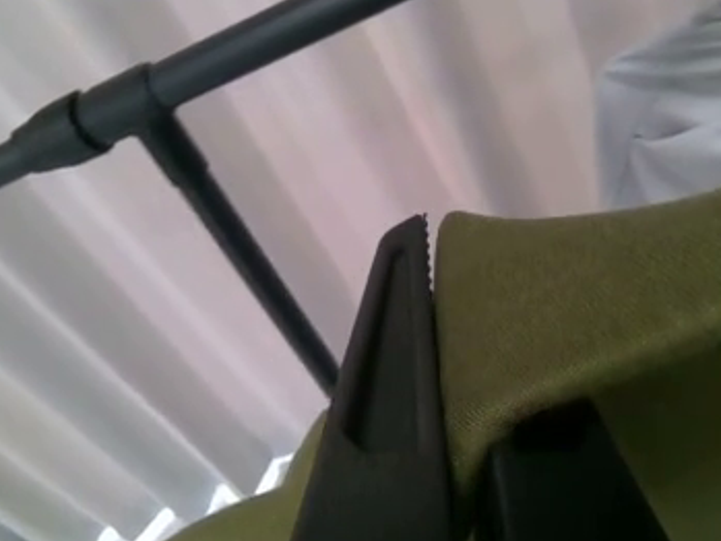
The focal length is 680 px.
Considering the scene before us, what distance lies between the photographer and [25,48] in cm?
101.0

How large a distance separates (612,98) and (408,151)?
2.207 ft

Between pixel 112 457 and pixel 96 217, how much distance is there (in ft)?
1.92

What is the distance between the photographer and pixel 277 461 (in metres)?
1.66

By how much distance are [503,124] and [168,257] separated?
65.5 cm

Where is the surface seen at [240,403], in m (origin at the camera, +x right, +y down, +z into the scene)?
(-0.275, 0.308, 1.573)

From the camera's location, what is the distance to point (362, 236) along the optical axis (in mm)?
1278

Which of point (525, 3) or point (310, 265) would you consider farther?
point (310, 265)

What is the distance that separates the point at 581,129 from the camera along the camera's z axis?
1113mm

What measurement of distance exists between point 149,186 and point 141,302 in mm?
293

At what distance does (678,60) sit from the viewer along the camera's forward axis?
0.44 m

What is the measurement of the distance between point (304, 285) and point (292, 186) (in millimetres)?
193

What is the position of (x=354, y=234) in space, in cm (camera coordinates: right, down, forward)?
(-1.0, -6.9, 128.6)

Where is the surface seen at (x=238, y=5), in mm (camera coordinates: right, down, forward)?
(-178, -390, 987)

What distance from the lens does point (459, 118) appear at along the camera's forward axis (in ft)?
3.59

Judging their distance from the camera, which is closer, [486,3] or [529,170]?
[486,3]

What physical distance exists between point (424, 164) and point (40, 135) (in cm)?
86.6

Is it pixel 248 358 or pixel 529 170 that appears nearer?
pixel 529 170

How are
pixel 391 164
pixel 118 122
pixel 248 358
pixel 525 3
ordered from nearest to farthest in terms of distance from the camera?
pixel 118 122
pixel 525 3
pixel 391 164
pixel 248 358

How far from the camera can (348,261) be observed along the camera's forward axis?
4.373 feet

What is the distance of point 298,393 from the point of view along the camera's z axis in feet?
5.04

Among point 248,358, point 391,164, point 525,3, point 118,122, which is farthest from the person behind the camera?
point 248,358

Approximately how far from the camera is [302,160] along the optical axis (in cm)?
118.0
